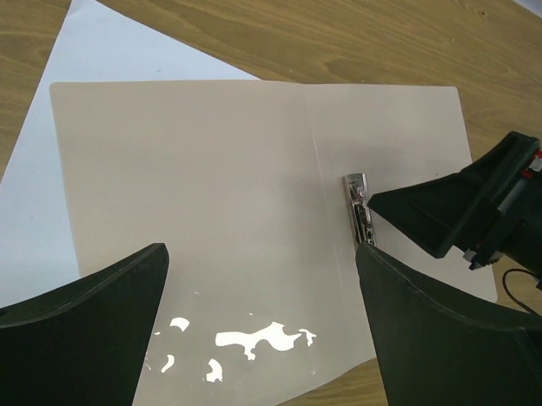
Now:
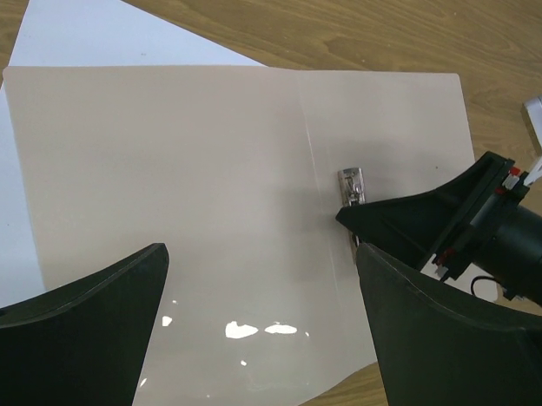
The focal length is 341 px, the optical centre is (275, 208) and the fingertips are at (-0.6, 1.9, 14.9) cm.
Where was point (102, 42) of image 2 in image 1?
[123, 59]
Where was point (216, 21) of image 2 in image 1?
[226, 43]
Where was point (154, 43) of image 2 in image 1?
[169, 61]
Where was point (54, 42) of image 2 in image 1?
[81, 59]
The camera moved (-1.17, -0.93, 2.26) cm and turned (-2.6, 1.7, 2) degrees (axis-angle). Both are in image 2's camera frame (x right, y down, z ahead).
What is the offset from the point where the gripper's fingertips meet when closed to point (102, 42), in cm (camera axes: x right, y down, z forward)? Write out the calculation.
In image 1: (123, 59)
Lens distortion: small
Without the rotation = (123, 59) rotated by (2.6, -1.7, -2) degrees = (102, 44)
Shift in y = 44 - 42 = 2 px, too small to triangulate
Depth ~ 25.5 cm
Right of the camera ~ -13.1 cm
Down from the camera ~ -12.7 cm
Offset = (right, down, depth) - fingertips = (-13.1, -12.7, 25.5) - (-0.6, 1.9, 14.9) = (-12.5, -14.6, 10.6) cm
Is that point where the fingertips would close? no
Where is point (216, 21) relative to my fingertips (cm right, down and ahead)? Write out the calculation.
In image 1: (226, 43)
Lens distortion: small
Without the rotation = (226, 43) rotated by (2.6, -1.7, -2) degrees = (208, 25)
Shift in x = 208 - 216 = -8 px, too small to triangulate
Depth ~ 29.8 cm
Right of the camera ~ -5.1 cm
Down from the camera ~ -16.6 cm
Offset = (right, down, depth) - fingertips = (-5.1, -16.6, 29.8) - (-0.6, 1.9, 14.9) = (-4.5, -18.5, 14.9) cm
Is that point where the fingertips would close? no
